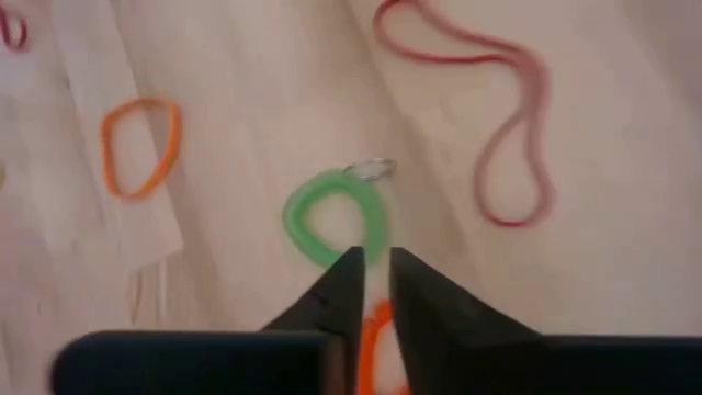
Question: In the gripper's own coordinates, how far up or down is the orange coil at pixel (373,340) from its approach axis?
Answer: down: 0.067 meters

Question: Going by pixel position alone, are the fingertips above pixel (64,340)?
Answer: yes

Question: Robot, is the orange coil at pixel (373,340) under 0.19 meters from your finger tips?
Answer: yes

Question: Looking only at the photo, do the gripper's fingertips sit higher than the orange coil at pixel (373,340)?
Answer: yes

